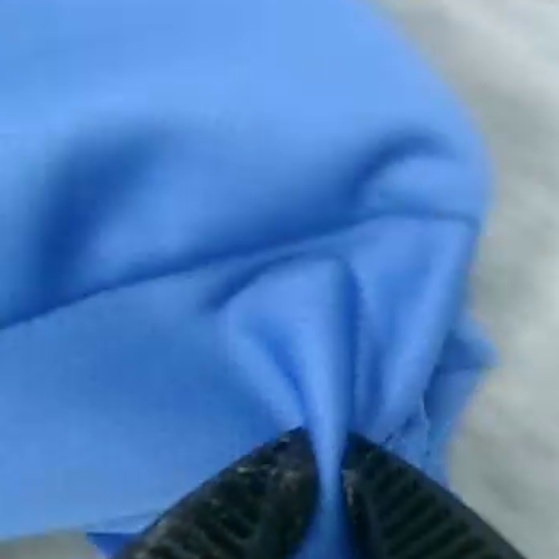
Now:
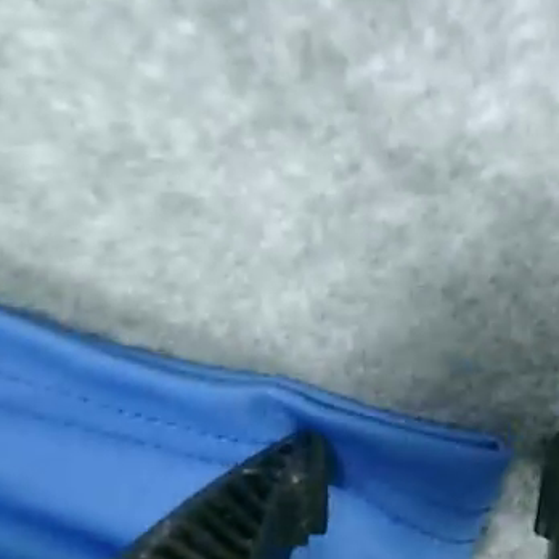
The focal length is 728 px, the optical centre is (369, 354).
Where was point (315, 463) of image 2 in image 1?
on the gripper
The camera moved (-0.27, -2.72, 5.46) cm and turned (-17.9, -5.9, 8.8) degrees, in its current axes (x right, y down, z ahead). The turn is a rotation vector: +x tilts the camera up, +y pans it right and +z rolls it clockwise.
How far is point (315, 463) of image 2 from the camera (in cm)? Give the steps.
In image 1: it moves with the camera, so can't triangulate
Estimated depth ≈ 12.0 cm
